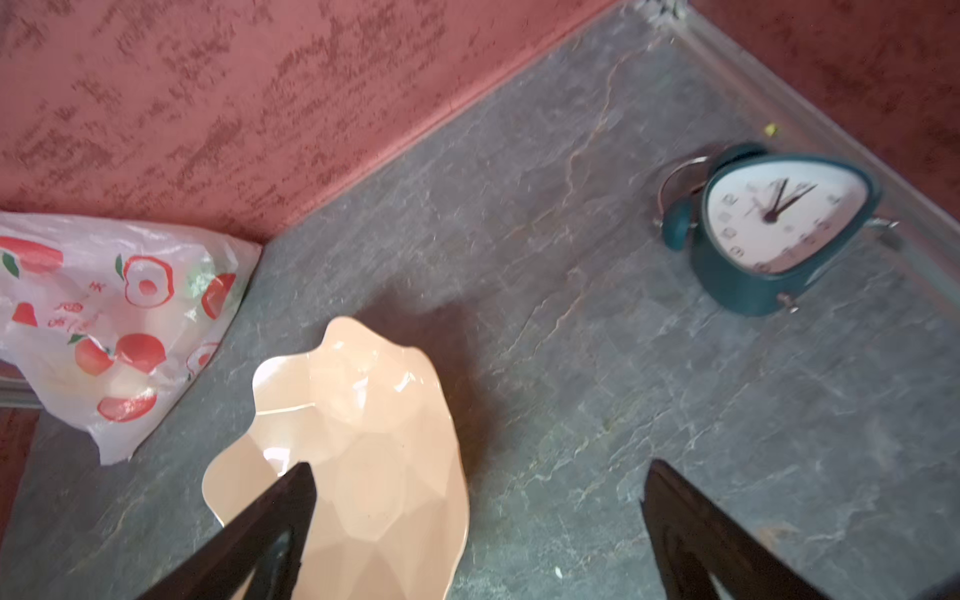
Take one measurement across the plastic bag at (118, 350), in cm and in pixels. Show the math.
True span ≈ 28.3 cm
Opposite edges: (108, 463), (131, 221)
Span in the image = √((131 − 108)² + (463 − 221)²) = 243 px
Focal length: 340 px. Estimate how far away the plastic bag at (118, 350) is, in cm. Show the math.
Distance from the camera = focal length × true span ÷ span in the image = 340 × 28.3 ÷ 243 = 39.6 cm
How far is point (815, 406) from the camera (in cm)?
20.4
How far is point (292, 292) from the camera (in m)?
0.436
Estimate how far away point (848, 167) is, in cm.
18.9
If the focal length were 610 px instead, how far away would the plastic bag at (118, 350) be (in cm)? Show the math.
Distance from the camera = focal length × true span ÷ span in the image = 610 × 28.3 ÷ 243 = 71.0 cm
